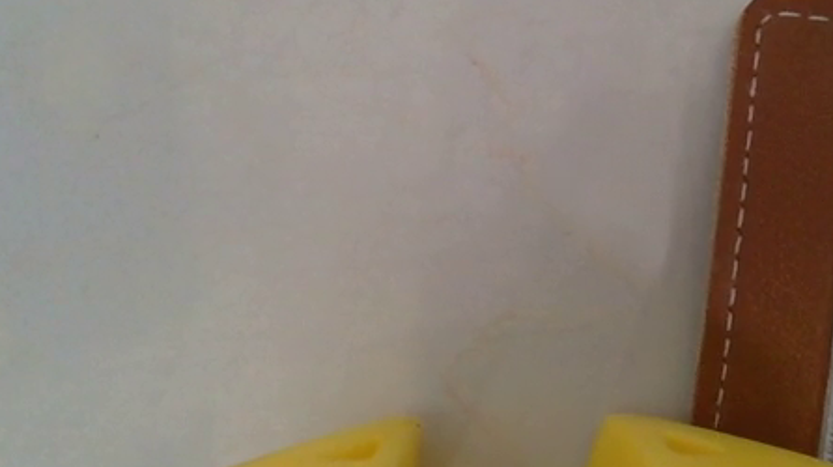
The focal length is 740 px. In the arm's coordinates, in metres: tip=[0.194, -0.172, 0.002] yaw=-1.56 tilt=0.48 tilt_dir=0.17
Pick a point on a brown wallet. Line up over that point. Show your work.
Brown wallet: pixel (805, 40)
Spot straight below the gripper: (530, 442)
Gap right in the picture ≈ 0.033 m
Gap up in the picture ≈ 0.048 m
Picture right, in the arm's axes = (cos(yaw), sin(yaw)) = (cos(-1.56), sin(-1.56)) = (0.011, -1.000)
Picture up, in the arm's axes = (-sin(yaw), cos(yaw)) = (1.000, 0.011)
Move = gap right * picture right + gap up * picture up = 0.033 * (0.011, -1.000) + 0.048 * (1.000, 0.011) = (0.048, -0.032) m
Target = tip + move = (0.194, -0.172) + (0.048, -0.032) = (0.242, -0.204) m
Length of the move = sqrt(0.048^2 + (-0.032)^2) = 0.058 m
Lined up already (within 0.02 m)? 0.058 >= 0.02, so no
